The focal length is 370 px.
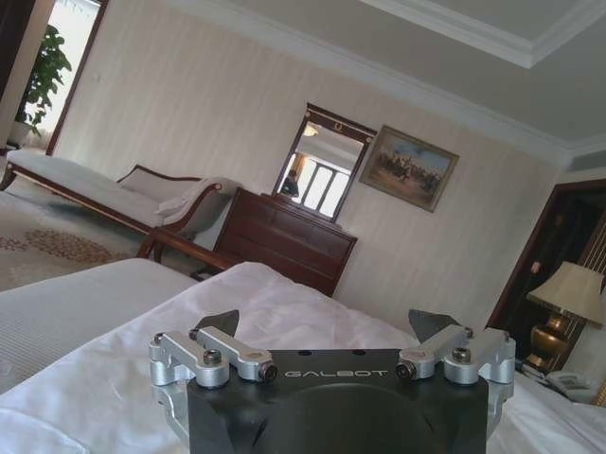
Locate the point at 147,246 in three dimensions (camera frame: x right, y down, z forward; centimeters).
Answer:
(-77.4, 7.0, 183.7)

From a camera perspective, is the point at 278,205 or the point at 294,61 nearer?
the point at 278,205

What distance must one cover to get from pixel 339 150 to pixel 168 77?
1.88 m

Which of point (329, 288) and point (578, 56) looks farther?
point (329, 288)

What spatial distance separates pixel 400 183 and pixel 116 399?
3.42 m

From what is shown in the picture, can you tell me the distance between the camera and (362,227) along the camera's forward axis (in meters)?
3.70

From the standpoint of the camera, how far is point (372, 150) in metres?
3.65

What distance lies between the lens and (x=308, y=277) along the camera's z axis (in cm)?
332.3

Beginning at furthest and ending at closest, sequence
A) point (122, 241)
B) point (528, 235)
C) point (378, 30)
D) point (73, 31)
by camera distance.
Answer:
point (73, 31) → point (528, 235) → point (122, 241) → point (378, 30)

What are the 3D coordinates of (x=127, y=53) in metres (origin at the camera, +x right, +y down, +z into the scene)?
(-1.786, -1.808, 3.742)

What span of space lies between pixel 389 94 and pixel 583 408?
2.92 metres

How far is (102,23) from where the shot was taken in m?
3.74

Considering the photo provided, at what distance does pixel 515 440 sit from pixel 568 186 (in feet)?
9.83

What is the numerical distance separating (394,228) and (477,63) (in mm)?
1574

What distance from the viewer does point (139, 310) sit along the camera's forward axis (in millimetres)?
1260

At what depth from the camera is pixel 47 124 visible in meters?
4.45

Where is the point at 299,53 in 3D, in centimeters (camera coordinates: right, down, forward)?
(-4.5, -175.1, 364.0)

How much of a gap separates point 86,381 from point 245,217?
2.84 metres

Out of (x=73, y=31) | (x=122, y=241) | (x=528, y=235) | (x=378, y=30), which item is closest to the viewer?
(x=378, y=30)

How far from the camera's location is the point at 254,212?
333.3 centimetres

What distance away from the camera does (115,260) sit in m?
2.78

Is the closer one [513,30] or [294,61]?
[513,30]

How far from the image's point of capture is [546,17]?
2267 mm
